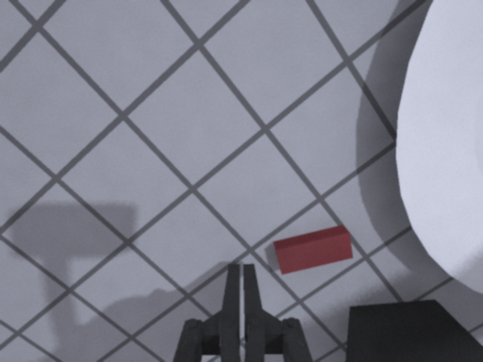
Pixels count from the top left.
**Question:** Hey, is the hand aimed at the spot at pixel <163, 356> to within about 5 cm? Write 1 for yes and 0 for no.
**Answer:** 0

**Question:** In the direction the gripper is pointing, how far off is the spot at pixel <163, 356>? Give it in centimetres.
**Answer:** Around 1.0 cm forward.

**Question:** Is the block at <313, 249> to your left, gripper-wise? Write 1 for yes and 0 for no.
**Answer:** 0

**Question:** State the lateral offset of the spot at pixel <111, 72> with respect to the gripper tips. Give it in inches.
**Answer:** Approximately 2.5 in to the left.

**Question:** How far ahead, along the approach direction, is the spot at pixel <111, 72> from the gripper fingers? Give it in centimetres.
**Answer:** I'd say 0.8 cm.

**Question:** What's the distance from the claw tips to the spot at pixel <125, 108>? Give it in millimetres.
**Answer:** Close to 111 mm.

